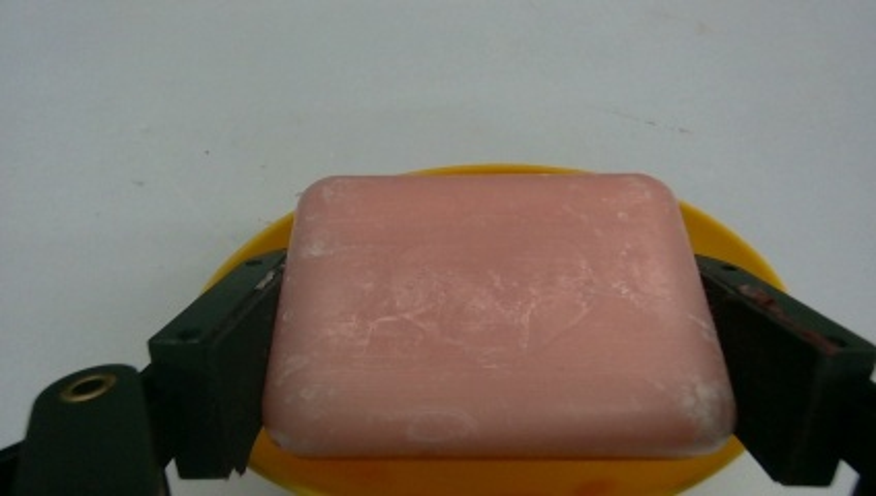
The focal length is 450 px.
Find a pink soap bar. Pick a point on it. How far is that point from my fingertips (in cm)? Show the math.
Where the fingertips would meet: at (478, 273), depth ≈ 11.2 cm
Pink soap bar: at (494, 331), depth ≈ 7.0 cm
Ahead = object depth − fingertip depth = 7.0 − 11.2 = -4.2 cm
Right of the fingertips ≈ -0.1 cm
Down from the fingertips ≈ 0.7 cm
Total distance = √(ahead² + right² + down²) = √((-4.2)² + (-0.1)² + 0.7²) = 4.3 cm
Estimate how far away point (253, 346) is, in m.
0.07
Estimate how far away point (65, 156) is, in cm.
17.1
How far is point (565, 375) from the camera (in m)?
0.07
